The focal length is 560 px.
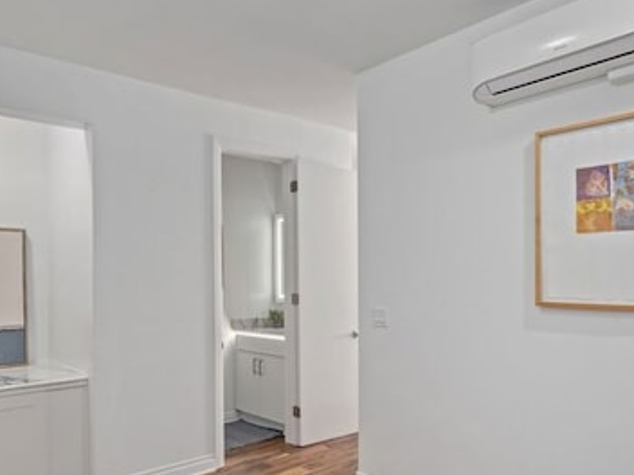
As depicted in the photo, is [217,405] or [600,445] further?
[217,405]

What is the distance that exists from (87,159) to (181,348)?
1.31m

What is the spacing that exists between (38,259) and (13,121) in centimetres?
95

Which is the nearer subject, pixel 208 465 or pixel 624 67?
pixel 624 67

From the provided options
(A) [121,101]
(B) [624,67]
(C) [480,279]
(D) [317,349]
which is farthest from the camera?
(D) [317,349]

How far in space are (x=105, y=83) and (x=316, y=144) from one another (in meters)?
1.73

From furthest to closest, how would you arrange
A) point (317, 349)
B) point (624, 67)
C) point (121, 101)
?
1. point (317, 349)
2. point (121, 101)
3. point (624, 67)

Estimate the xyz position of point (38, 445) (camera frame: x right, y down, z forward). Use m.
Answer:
(-1.58, 1.18, 2.96)

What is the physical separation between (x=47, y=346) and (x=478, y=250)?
9.35 ft

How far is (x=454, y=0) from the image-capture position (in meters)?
2.63

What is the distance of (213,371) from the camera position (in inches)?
145

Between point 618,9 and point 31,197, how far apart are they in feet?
11.4

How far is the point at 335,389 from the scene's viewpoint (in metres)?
4.41

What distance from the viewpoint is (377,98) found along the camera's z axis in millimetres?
3339

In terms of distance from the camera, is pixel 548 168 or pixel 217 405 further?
pixel 217 405

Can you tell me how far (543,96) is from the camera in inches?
102

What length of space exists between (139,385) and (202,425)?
557 millimetres

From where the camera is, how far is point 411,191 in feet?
10.2

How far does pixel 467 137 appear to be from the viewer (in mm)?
2873

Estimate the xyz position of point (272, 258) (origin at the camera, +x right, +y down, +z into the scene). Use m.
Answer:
(-0.45, 0.21, 5.45)

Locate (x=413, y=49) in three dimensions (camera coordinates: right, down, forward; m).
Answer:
(0.51, -1.01, 3.14)

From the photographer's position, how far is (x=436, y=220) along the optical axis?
2.98 m

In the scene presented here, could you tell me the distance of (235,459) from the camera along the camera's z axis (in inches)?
152
